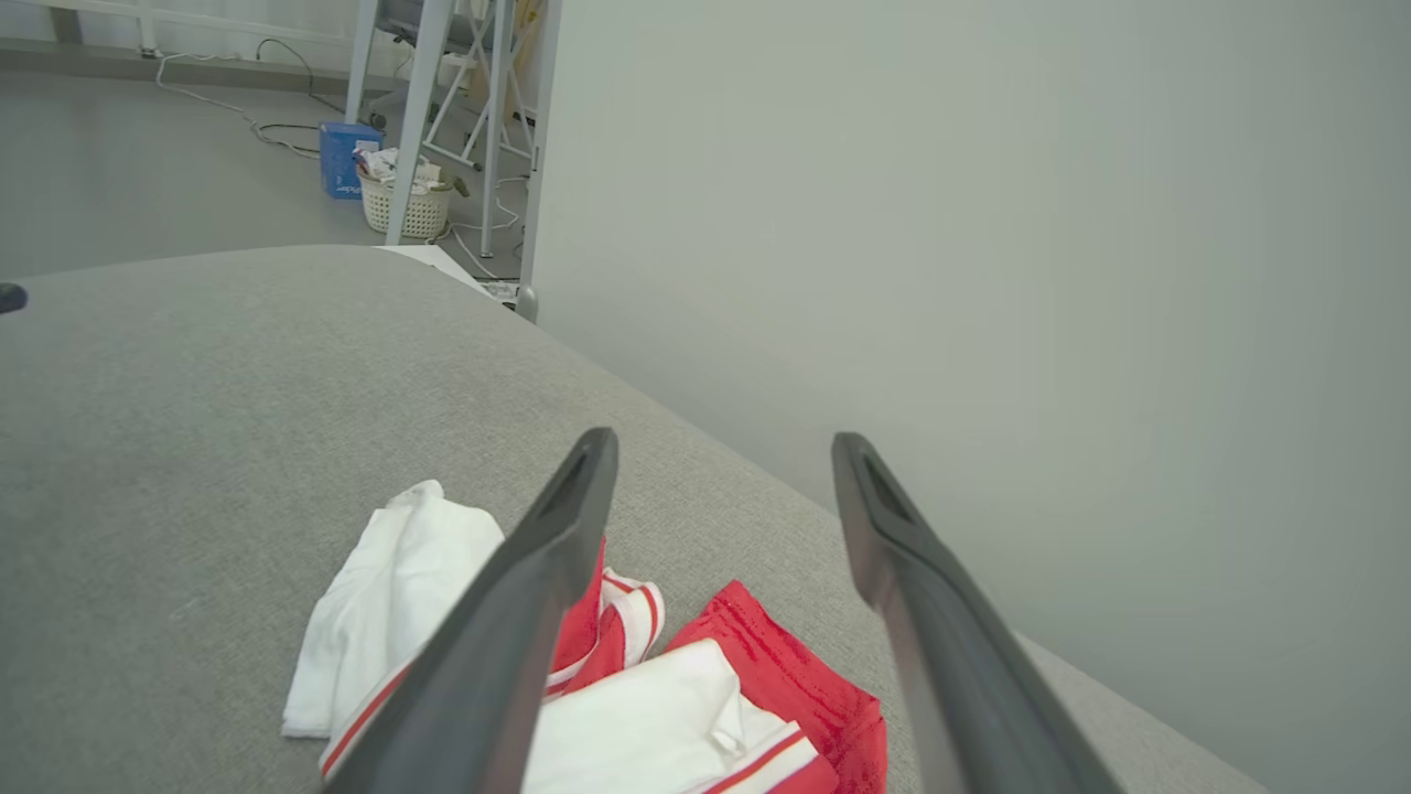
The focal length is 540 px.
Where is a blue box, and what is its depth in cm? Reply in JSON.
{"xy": [345, 139], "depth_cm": 151.3}
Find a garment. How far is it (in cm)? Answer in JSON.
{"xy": [790, 685], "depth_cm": 26.3}
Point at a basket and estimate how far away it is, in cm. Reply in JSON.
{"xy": [428, 207], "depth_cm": 145.4}
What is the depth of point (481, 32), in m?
2.03
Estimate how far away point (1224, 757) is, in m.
0.47
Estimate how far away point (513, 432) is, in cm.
38.2
